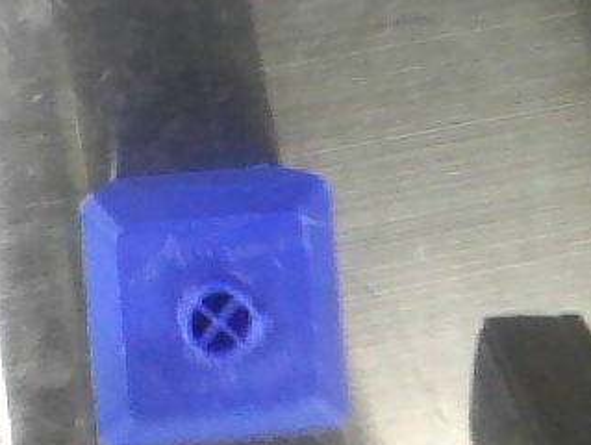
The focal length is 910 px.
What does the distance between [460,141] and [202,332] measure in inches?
4.12

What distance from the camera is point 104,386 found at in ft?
0.517

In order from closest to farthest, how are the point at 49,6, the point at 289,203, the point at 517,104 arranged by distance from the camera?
the point at 289,203 → the point at 49,6 → the point at 517,104

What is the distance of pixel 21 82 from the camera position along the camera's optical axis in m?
0.213

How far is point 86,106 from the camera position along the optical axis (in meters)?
0.215

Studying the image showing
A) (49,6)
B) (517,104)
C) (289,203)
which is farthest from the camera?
(517,104)

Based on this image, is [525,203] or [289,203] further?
[525,203]

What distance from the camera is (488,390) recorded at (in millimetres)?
108

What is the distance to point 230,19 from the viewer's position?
0.221 m

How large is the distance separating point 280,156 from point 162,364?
0.085 m

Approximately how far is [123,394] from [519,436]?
0.246 feet

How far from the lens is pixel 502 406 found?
0.102 m

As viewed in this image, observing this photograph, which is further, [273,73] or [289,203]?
[273,73]

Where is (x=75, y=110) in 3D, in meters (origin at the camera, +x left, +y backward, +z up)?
(0.052, -0.215, 0.027)

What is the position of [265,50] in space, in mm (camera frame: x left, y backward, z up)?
(7, -223, 42)

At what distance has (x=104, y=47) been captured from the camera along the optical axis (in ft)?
0.708

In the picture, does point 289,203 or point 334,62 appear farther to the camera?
point 334,62

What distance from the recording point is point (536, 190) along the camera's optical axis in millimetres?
235

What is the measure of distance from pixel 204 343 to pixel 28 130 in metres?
0.089

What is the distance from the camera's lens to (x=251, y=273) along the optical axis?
153 mm

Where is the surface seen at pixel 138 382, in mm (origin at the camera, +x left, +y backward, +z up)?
(26, -150, -26)

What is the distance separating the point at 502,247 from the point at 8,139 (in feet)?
0.406
